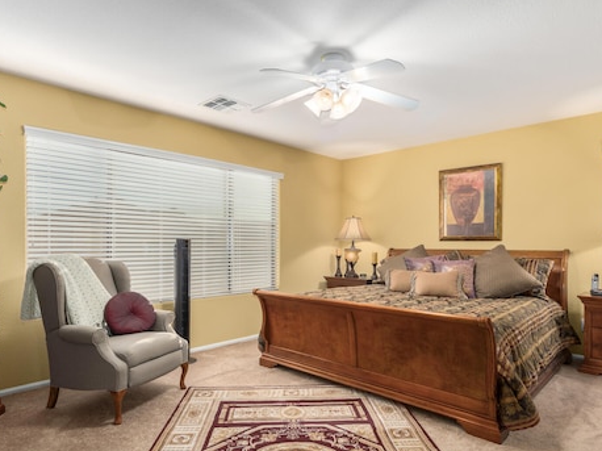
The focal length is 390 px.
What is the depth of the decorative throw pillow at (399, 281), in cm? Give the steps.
Edge pixels: (387, 281), (413, 281)
True size ~ 27.0 cm
Apparent size = 413 - 387 = 26 px
Distance from the camera = focal length * true size / apparent size = 390 * 27.0 / 26 = 405.0 cm
